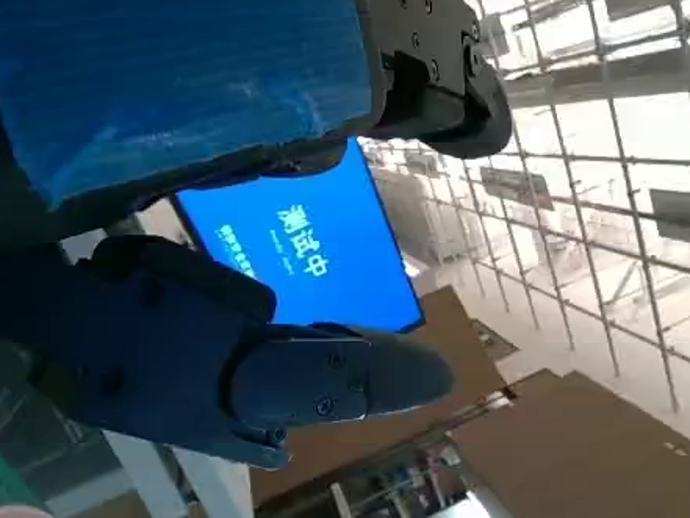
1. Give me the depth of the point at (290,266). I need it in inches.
43.2 in.
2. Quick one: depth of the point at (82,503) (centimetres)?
119.2 cm.
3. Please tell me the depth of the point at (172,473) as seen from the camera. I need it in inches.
40.3 in.
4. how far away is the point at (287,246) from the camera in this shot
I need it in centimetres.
108.8 cm.
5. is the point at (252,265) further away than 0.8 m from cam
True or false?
True.
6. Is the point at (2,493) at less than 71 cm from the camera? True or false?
True.
